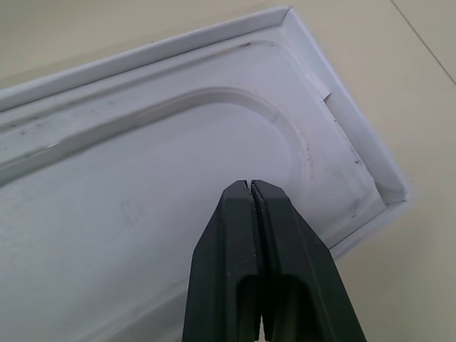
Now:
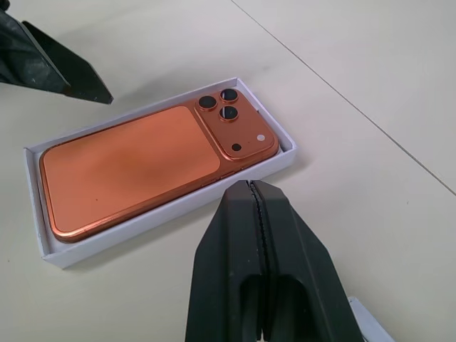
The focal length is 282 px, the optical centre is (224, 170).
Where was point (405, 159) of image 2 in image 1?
out of view
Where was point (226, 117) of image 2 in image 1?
moved
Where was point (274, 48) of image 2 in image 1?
out of view
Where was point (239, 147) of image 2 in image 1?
moved
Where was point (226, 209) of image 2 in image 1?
on the gripper
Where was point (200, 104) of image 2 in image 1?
moved
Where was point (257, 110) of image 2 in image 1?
moved
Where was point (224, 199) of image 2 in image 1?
on the gripper
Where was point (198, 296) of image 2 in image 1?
on the gripper
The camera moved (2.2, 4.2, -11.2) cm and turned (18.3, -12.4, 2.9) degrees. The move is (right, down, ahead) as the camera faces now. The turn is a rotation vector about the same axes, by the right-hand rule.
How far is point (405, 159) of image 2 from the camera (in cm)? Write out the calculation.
Same point in image 1: out of view, so can't triangulate
Estimated depth ≈ 22.0 cm
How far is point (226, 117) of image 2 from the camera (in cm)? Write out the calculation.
Same point in image 1: it moved, so can't triangulate
Estimated depth ≈ 21.3 cm
